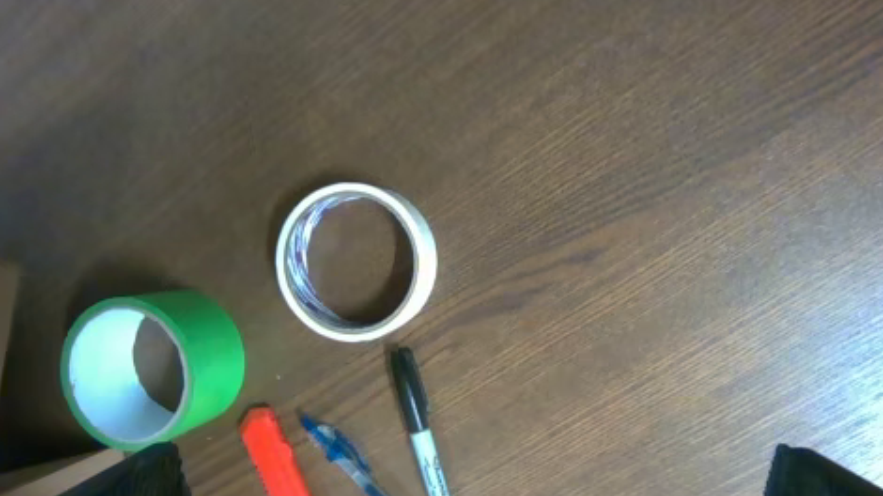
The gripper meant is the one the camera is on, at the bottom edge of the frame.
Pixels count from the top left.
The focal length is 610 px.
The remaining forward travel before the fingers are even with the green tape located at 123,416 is 22.3 centimeters.
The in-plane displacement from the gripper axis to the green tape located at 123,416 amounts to 22.3 centimeters left and 17.5 centimeters down.
